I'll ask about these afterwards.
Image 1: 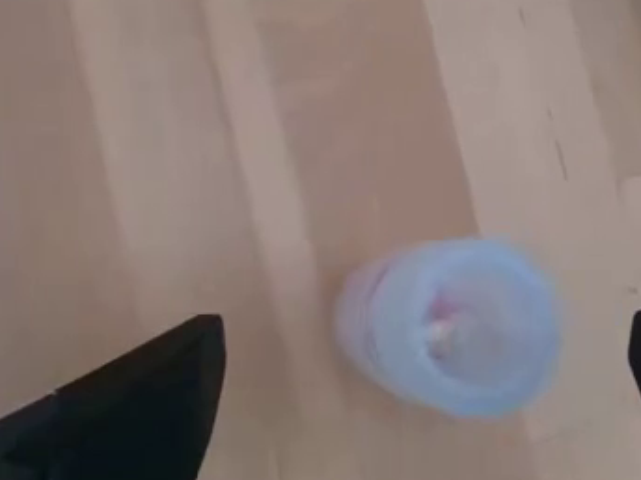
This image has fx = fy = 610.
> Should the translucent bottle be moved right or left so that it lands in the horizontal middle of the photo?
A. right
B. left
B. left
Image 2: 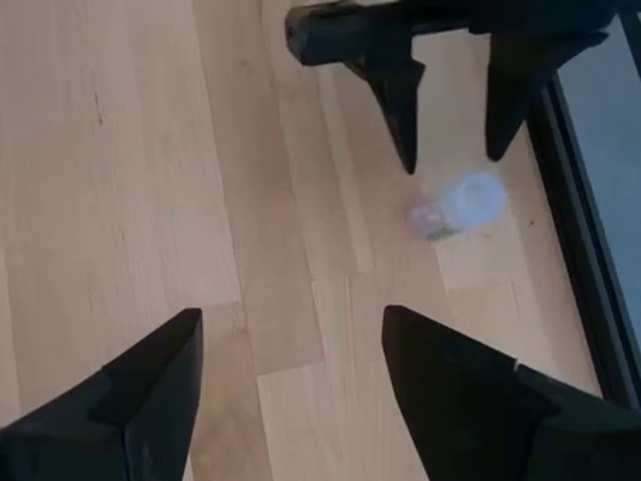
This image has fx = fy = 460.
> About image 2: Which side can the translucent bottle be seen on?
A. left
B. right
B. right
